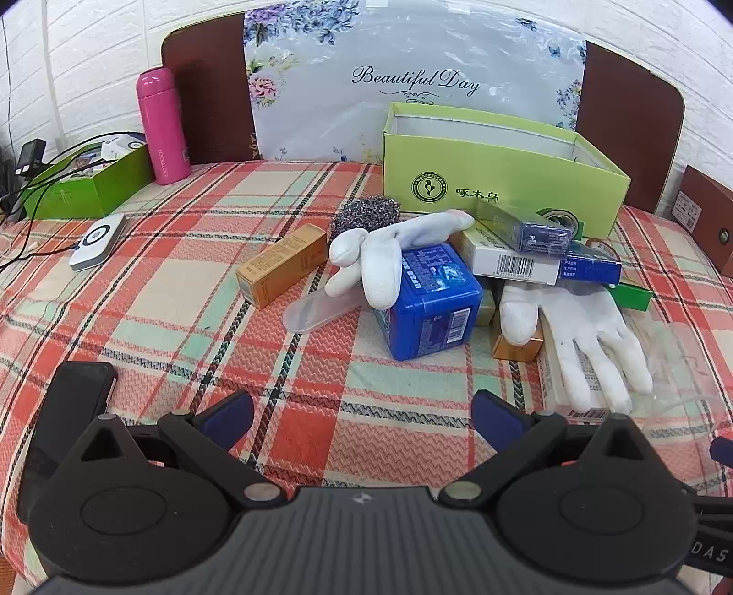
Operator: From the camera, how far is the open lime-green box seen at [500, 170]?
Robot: Estimated at 11.8 inches.
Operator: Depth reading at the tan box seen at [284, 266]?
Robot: About 10.2 inches.
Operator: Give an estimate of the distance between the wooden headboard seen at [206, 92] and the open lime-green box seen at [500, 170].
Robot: Just about 18.0 inches.
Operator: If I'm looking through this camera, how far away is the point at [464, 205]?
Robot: It's roughly 13.3 inches from the lens.
